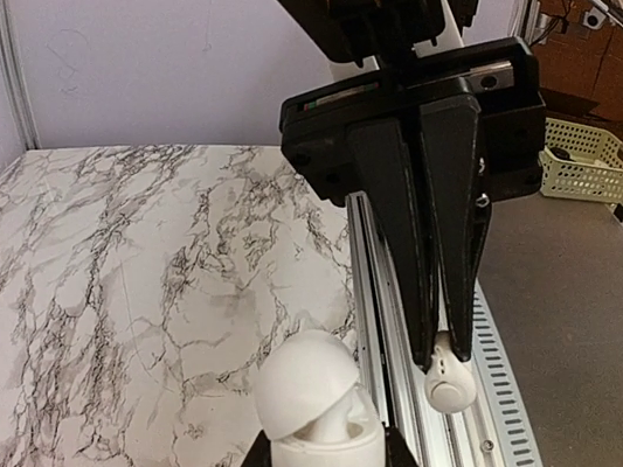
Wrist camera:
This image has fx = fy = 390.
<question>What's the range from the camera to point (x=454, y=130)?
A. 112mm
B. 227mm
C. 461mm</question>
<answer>A. 112mm</answer>
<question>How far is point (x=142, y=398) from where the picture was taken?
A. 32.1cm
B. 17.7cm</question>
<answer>A. 32.1cm</answer>
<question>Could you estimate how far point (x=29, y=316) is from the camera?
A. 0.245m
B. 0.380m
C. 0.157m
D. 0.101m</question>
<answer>B. 0.380m</answer>
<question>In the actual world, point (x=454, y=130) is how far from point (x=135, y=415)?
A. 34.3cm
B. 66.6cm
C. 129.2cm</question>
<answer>A. 34.3cm</answer>
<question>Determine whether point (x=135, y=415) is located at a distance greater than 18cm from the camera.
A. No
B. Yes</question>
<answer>B. Yes</answer>
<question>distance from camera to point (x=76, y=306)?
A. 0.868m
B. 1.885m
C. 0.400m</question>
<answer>C. 0.400m</answer>
